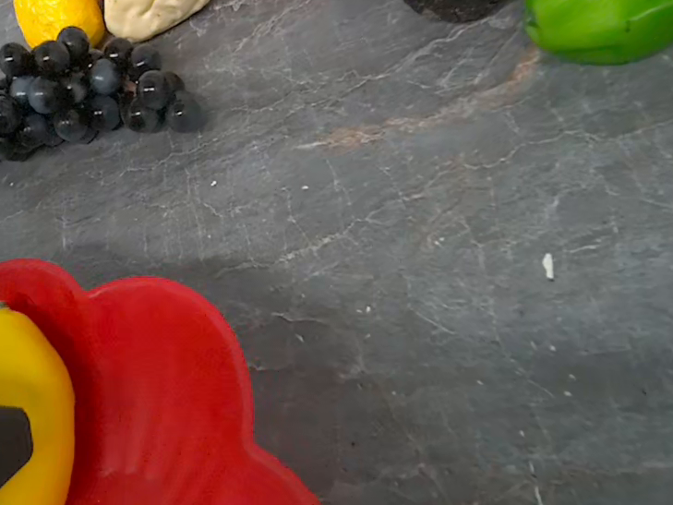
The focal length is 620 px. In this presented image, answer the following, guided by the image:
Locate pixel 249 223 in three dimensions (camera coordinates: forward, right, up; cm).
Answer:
(28.3, -4.1, 1.3)

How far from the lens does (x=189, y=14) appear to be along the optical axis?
1.145ft

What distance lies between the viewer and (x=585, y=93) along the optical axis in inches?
10.78

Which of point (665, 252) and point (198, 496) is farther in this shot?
point (665, 252)

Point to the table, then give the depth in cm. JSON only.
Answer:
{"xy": [651, 310], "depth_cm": 23.2}

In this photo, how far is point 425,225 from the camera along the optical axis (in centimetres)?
26.3

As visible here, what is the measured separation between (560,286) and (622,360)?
0.028 meters

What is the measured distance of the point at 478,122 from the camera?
0.917ft

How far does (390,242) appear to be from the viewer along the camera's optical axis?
0.263 m

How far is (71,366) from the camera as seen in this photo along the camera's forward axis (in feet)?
0.777

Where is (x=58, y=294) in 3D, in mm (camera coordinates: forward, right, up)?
(232, -111, -16)

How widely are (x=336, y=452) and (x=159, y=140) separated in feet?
0.581

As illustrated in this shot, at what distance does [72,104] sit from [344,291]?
0.173 meters

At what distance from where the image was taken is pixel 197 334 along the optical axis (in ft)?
0.684

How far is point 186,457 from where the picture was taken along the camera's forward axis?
0.737 ft

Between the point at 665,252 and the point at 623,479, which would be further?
the point at 665,252

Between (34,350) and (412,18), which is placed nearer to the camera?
(34,350)

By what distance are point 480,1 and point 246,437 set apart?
20.1cm
